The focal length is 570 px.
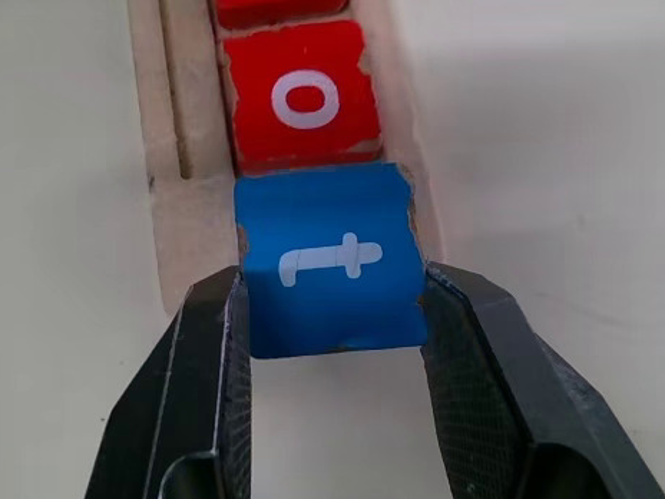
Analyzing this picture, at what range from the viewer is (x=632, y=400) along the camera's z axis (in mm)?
121

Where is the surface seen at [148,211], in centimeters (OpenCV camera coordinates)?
(-4.0, -0.8, 12.0)

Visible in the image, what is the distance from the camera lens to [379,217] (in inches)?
3.83

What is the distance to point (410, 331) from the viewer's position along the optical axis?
9.5 centimetres

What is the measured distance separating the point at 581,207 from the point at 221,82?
8.4 cm

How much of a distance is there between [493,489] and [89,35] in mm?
125

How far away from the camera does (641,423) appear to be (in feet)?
0.39

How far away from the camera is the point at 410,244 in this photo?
96 millimetres

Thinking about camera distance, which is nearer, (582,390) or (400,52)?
(582,390)

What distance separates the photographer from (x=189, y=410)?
6.2 centimetres

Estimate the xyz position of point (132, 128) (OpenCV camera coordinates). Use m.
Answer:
(-0.045, -0.027, 0.124)

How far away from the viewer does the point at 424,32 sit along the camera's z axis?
135 mm

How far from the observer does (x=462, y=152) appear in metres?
0.13

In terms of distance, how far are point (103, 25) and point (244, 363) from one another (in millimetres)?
94

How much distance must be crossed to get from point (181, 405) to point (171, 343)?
1.0cm

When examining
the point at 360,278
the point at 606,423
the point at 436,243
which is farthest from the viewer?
the point at 436,243

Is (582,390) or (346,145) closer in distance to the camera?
(582,390)

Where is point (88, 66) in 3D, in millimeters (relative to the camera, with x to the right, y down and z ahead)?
(-57, -43, 126)

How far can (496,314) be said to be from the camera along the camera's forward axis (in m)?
0.08

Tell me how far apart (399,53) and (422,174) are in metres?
0.03

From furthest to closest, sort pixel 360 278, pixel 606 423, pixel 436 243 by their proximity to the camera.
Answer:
pixel 436 243 > pixel 360 278 > pixel 606 423

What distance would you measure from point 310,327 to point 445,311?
0.073 ft
